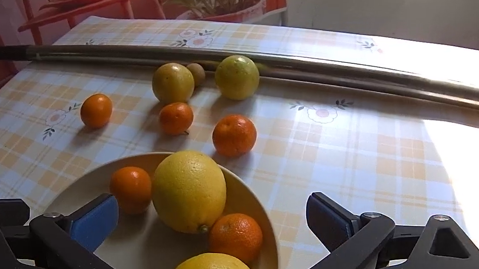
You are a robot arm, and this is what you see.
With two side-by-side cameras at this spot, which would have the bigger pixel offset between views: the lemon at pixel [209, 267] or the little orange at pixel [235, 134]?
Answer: The lemon
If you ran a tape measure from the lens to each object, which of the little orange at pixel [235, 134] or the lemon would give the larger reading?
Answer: The little orange
